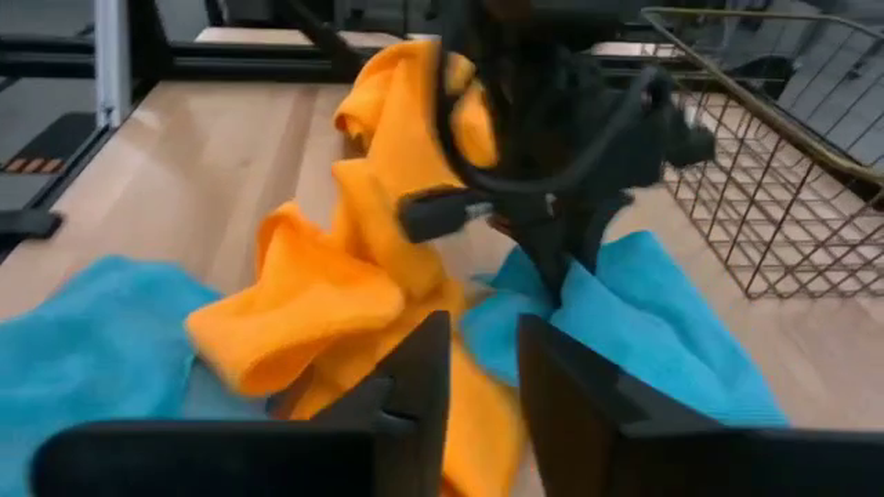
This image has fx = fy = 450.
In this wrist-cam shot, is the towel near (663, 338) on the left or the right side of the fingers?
right
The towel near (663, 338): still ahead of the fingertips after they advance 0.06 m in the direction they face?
Yes.
